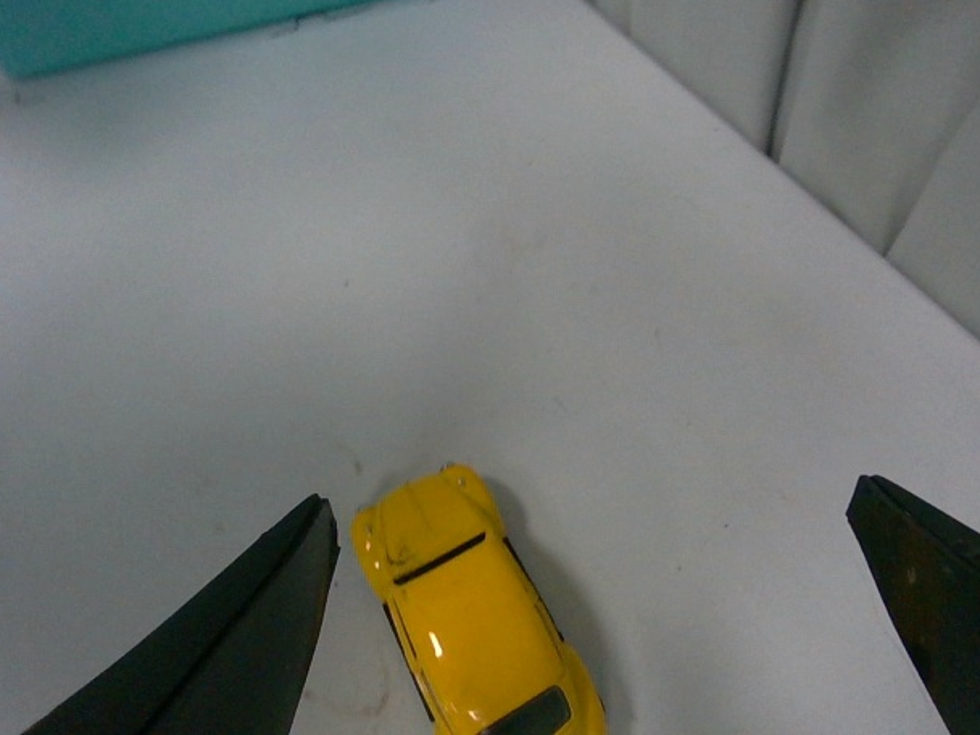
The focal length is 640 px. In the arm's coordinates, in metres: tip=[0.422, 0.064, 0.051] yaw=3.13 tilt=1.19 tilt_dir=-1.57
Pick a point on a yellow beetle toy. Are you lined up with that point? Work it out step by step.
Yellow beetle toy: pixel (469, 610)
Where the gripper would land if lowered straight down: (541, 646)
Error right in the picture ~ -0.019 m
Error up in the picture ~ 0.009 m
Picture right, in the arm's axes = (cos(yaw), sin(yaw)) = (cos(3.13), sin(3.13)) = (-1.000, 0.012)
Picture up, in the arm's axes = (-sin(yaw), cos(yaw)) = (-0.012, -1.000)
Move = error right * picture right + error up * picture up = -0.019 * (-1.000, 0.012) + 0.009 * (-0.012, -1.000) = (0.019, -0.009) m
New position = tip + move = (0.422, 0.064) + (0.019, -0.009) = (0.441, 0.055) m
Length of the move = sqrt(0.019**2 + (-0.009)**2) = 0.021 m
Lined up (within 0.02 m)? 0.021 >= 0.02, so no
